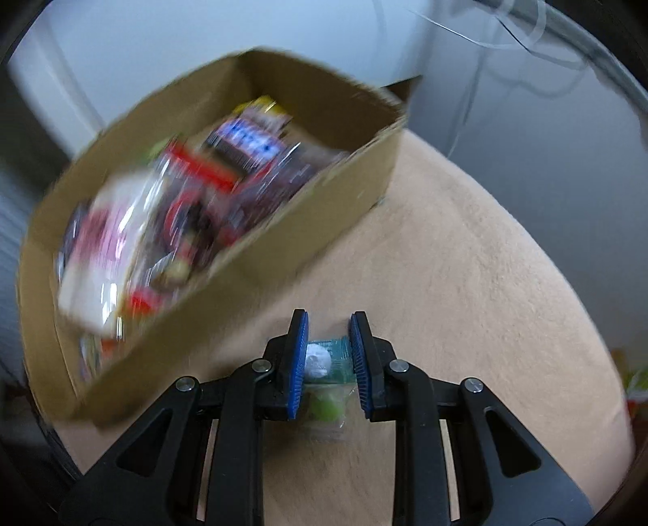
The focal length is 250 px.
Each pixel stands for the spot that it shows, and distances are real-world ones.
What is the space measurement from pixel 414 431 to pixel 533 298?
144 mm

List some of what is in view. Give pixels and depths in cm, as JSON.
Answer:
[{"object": "worktop", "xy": [465, 263], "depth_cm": 14.0}, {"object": "small green sweet packet", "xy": [327, 355], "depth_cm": 10.4}]

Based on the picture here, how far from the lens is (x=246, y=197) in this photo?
0.104m

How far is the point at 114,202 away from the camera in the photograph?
0.114 m

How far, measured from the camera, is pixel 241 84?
171 mm

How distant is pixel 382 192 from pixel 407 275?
0.052 metres

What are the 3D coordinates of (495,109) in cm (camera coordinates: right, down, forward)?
(36.3, -31.4, 36.9)

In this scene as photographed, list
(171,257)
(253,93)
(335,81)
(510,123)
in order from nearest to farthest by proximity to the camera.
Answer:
(171,257) → (335,81) → (253,93) → (510,123)

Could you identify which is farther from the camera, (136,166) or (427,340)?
(136,166)

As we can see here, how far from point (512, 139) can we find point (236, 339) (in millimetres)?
603

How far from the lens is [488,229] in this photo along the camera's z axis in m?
0.148

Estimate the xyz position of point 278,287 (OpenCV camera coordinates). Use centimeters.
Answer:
(-2.6, 1.7, 13.7)

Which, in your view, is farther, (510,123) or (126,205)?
(510,123)

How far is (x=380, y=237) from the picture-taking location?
148 millimetres

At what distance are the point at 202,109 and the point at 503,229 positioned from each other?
0.258 metres

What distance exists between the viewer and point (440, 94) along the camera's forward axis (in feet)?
1.514

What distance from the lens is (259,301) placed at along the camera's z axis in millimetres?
134

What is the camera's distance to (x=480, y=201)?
157mm
